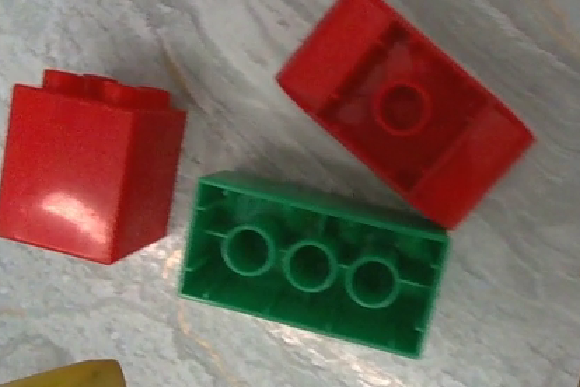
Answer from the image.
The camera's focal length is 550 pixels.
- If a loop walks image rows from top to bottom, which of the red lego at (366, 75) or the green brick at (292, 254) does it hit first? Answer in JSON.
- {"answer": "the red lego"}
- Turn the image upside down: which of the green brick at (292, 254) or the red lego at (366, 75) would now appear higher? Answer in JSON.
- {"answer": "the green brick"}
